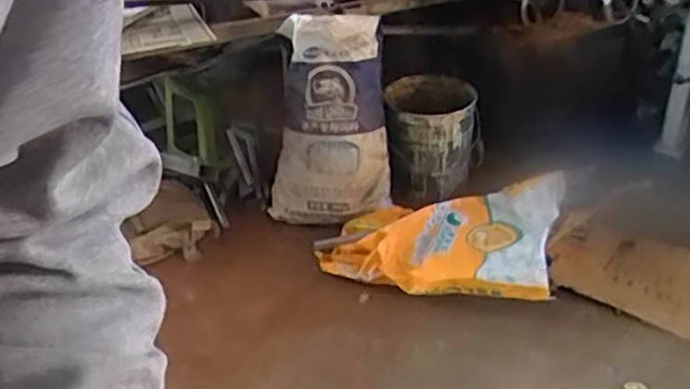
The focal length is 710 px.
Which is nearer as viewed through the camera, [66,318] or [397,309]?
[66,318]

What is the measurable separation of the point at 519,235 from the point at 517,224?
41mm

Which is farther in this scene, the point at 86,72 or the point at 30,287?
the point at 30,287

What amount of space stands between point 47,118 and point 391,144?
80.25 inches

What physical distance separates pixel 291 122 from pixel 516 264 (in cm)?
77.8

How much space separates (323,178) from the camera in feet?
6.943

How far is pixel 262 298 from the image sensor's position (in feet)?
6.218

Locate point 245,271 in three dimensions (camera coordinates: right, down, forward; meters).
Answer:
(-0.285, 0.219, 2.002)

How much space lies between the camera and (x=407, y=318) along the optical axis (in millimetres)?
1875

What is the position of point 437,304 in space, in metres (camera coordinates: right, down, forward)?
(0.248, 0.296, 1.919)

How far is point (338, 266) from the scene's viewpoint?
1.999 meters

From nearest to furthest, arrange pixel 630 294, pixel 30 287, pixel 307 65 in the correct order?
pixel 30 287 < pixel 630 294 < pixel 307 65

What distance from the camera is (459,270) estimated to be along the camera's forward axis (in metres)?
1.816

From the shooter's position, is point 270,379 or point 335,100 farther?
point 335,100

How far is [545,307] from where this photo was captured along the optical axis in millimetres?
1873

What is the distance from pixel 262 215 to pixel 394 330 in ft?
2.221

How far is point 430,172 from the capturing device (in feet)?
7.535

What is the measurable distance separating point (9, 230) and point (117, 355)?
0.072 m

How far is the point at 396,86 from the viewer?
2.355 metres

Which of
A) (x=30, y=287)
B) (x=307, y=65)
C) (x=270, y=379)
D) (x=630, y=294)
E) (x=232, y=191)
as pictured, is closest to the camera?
(x=30, y=287)

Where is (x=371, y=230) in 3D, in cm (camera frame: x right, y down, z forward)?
(7.7, 10.4, 206.3)

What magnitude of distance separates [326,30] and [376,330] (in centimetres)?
85.7

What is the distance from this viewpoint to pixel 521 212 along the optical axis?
1921 mm
